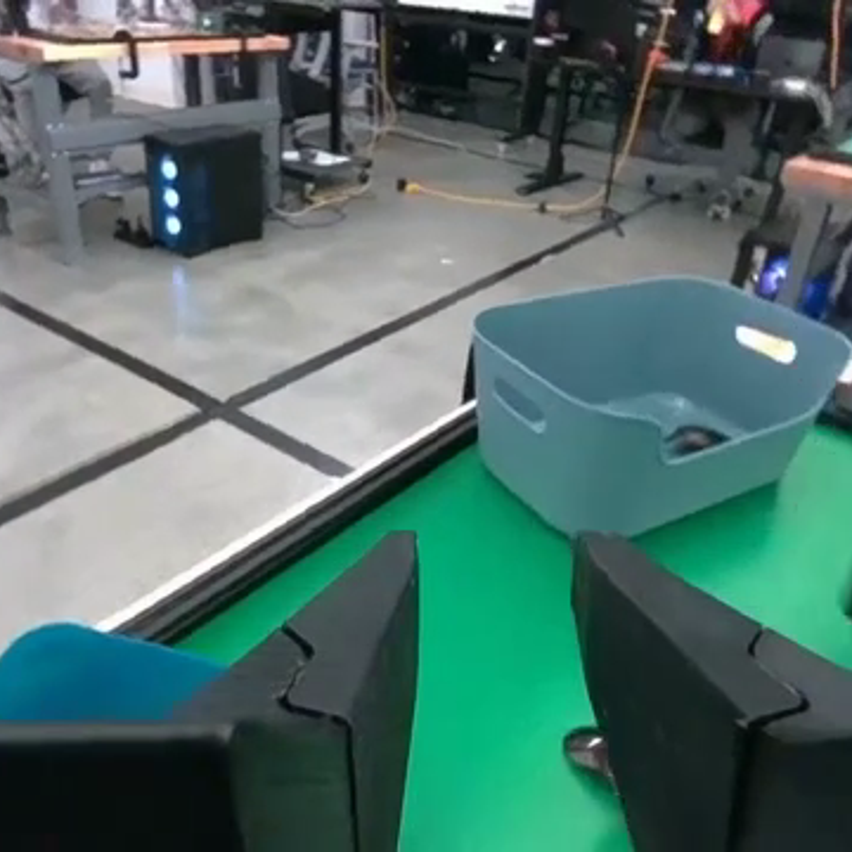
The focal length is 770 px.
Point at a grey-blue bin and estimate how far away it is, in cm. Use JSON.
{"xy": [616, 365], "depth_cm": 68.2}
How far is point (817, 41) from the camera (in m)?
3.432
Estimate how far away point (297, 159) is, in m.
4.047
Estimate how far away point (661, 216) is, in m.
4.202
